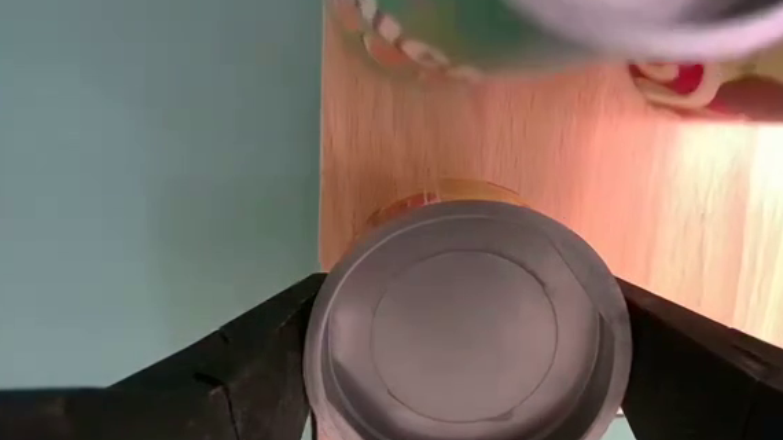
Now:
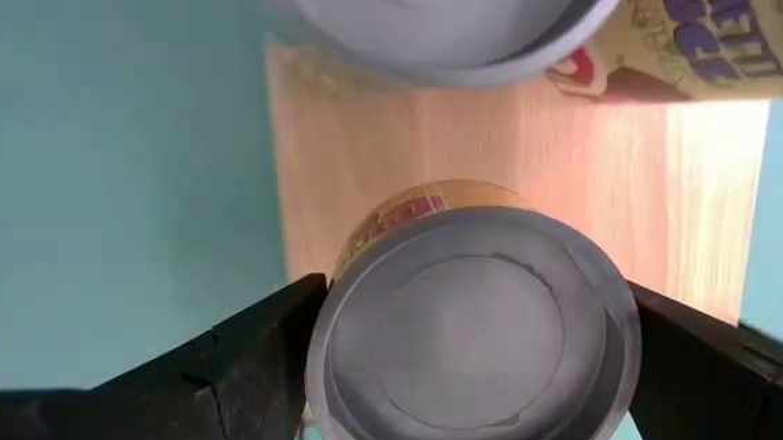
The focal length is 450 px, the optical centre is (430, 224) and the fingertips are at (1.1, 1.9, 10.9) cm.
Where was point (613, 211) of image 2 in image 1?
[685, 240]
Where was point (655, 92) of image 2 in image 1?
[781, 109]
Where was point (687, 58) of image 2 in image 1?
out of view
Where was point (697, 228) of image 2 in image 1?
[773, 267]
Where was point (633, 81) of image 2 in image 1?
[755, 94]
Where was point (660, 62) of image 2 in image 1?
out of view
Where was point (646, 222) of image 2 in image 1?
[719, 255]
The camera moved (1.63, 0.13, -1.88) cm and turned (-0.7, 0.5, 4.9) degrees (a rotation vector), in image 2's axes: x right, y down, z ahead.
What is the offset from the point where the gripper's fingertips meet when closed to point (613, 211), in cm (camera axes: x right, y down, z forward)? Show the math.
In image 1: (685, 240)
Lens distortion: small
Without the rotation = (685, 240) rotated by (0.7, -0.5, -4.9) degrees = (680, 213)
Disparity in x = 680 - 613 = 67 px
Pixels from centre = 680 - 430 = 250 px
Depth = (focal length * move right - pixels from centre * move ahead) / disparity = (450 * 1.63 - 250 * (-1.88)) / 67 = (733.5 - (-470)) / 67 = 1203.5 / 67 = 18.0 cm
Right of the camera = (x - centre x) * depth / focal length = (613 - 430) * 18.0 / 450 = 7.3 cm
Down from the camera = (y - centre y) * depth / focal length = (211 - 224) * 18.0 / 450 = -0.5 cm
Offset = (right, down, depth) - fingertips = (7.3, -0.5, 18.0) - (1.1, 1.9, 10.9) = (6.2, -2.4, 7.1) cm
Between the fingers? no
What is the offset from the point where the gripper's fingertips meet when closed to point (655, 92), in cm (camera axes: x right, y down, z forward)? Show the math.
In image 1: (781, 109)
Lens distortion: small
Without the rotation = (781, 109) rotated by (0.7, -0.5, -4.9) degrees = (765, 75)
Disparity in x = 765 - 655 = 110 px
Pixels from centre = 765 - 430 = 335 px
Depth = (focal length * move right - pixels from centre * move ahead) / disparity = (450 * 1.63 - 335 * (-1.88)) / 110 = (733.5 - (-629.8)) / 110 = 1363.3 / 110 = 12.4 cm
Right of the camera = (x - centre x) * depth / focal length = (655 - 430) * 12.4 / 450 = 6.2 cm
Down from the camera = (y - centre y) * depth / focal length = (92 - 224) * 12.4 / 450 = -3.6 cm
Offset = (right, down, depth) - fingertips = (6.2, -3.6, 12.4) - (1.1, 1.9, 10.9) = (5.1, -5.5, 1.5) cm
Between the fingers? no
